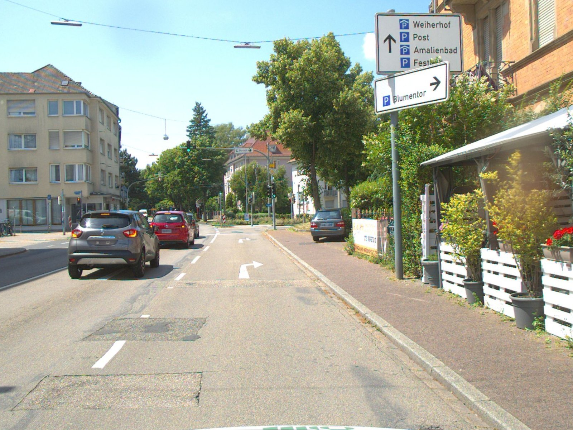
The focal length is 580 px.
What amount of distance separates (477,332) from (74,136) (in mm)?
52201

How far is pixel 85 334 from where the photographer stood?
740 centimetres

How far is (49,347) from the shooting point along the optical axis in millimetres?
6819

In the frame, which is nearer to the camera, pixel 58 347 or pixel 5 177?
pixel 58 347

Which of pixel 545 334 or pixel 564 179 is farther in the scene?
pixel 545 334

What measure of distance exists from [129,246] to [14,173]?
45473mm

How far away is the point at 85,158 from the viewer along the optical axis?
53.5 m

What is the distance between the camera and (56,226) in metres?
53.3

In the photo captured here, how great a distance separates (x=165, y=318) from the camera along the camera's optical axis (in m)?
8.51

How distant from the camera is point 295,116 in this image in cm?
3475

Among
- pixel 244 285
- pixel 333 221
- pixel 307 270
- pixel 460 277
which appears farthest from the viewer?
pixel 333 221

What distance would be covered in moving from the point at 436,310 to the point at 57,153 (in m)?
50.8

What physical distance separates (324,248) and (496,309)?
50.1ft

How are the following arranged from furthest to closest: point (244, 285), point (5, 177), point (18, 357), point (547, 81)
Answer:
point (5, 177)
point (547, 81)
point (244, 285)
point (18, 357)

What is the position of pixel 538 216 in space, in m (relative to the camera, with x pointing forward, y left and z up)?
(6.86, -2.97, -0.02)

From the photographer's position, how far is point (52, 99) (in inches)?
2090

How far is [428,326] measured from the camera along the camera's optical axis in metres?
7.63

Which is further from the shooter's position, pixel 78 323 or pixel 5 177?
pixel 5 177

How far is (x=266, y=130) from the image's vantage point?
125 feet

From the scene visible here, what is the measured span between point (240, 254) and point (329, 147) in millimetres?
15886

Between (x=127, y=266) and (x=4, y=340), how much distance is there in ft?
22.1

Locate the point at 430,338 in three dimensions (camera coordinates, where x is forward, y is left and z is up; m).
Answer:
(7.03, -1.74, -1.42)

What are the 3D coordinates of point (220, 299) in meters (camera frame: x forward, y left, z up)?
(10.41, 1.20, -1.45)
